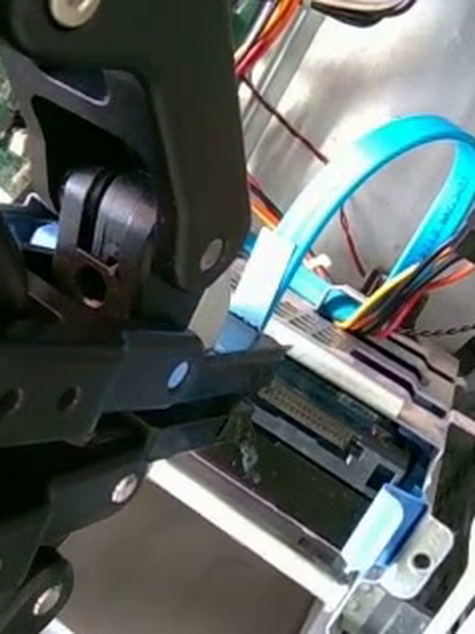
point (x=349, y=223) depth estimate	31.2 centimeters
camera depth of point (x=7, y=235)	8.4 centimeters
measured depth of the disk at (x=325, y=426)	16.6 centimeters
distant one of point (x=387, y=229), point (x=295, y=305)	point (x=387, y=229)
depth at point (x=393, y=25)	30.3 centimeters
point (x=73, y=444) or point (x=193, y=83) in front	point (x=193, y=83)
